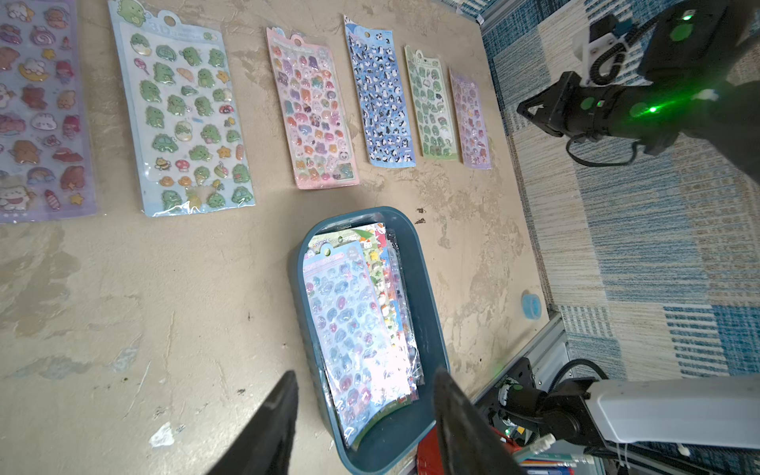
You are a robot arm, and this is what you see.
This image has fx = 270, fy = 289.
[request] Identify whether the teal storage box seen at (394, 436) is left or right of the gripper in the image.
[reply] right
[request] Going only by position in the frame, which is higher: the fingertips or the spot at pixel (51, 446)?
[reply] the fingertips
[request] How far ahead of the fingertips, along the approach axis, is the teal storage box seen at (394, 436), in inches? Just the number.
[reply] 4
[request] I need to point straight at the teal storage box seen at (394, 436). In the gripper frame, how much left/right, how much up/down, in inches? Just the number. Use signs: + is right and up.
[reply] (1, -9)
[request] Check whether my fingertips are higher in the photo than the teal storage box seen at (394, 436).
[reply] yes
